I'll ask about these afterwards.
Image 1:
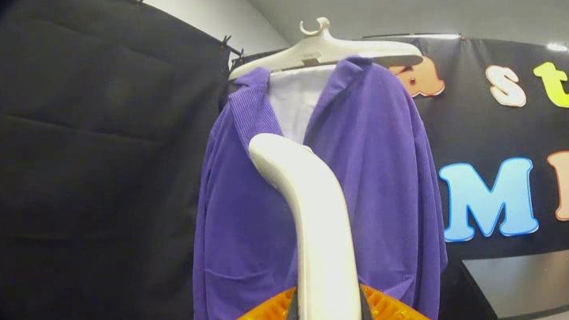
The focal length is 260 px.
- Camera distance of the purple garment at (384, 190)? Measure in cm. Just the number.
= 31.7
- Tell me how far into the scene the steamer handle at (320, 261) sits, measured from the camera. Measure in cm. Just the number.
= 11.3
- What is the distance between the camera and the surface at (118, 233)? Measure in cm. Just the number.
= 71.5
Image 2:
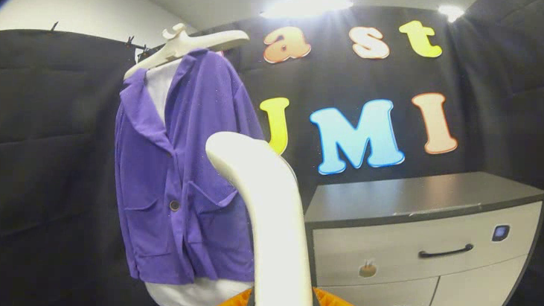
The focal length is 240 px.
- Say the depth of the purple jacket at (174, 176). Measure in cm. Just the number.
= 47.0
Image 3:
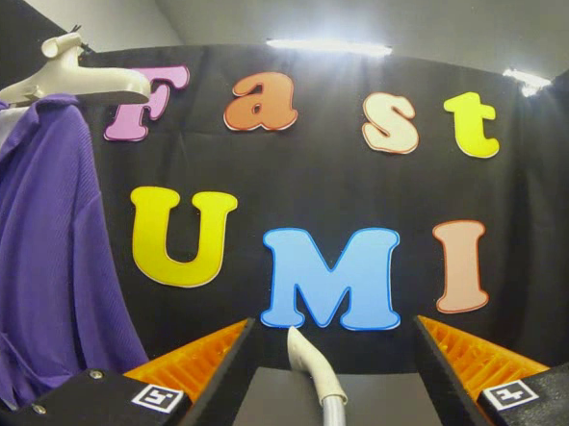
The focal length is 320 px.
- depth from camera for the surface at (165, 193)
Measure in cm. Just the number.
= 87.1
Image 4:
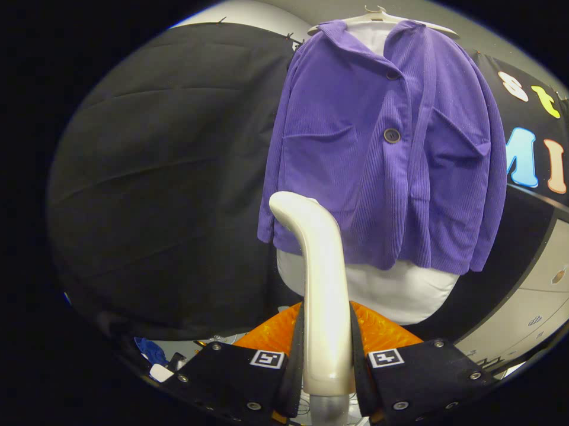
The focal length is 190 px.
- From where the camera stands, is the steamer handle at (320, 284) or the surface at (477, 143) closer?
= steamer handle at (320, 284)
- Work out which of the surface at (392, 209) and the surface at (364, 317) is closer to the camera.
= surface at (364, 317)
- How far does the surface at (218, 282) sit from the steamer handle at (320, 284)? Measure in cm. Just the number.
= 93.9
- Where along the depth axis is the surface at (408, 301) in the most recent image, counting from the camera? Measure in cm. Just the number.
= 22.9
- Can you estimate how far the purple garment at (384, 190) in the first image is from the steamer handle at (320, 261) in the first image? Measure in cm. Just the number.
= 23.3
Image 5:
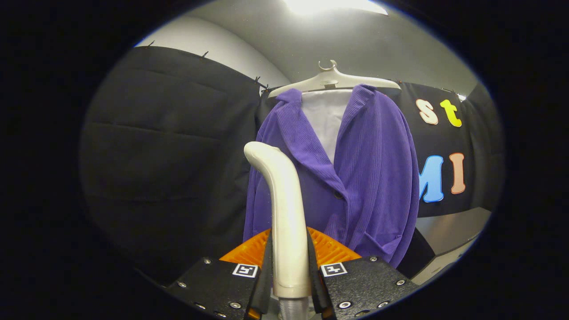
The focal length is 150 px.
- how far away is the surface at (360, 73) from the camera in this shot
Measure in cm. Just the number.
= 202.9
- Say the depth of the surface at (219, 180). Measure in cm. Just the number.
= 78.0
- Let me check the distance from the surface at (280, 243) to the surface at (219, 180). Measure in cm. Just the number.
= 79.3
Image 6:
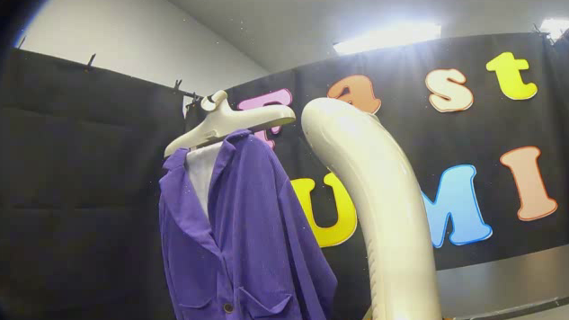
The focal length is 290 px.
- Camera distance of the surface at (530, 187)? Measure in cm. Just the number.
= 73.0
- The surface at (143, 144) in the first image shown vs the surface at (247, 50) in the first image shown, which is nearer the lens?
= surface at (143, 144) in the first image shown
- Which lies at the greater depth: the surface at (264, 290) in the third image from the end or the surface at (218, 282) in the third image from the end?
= surface at (264, 290) in the third image from the end
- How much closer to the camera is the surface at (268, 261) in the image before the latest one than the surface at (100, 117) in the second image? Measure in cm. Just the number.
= 92.2
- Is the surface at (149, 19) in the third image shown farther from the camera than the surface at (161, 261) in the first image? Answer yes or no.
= Yes.
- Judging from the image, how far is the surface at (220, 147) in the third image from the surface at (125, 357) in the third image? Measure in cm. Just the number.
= 73.7
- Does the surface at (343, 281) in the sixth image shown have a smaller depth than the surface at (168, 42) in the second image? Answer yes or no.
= No.
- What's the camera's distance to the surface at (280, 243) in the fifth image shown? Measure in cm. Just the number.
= 9.4
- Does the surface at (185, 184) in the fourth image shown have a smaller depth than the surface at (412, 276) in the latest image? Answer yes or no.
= No.
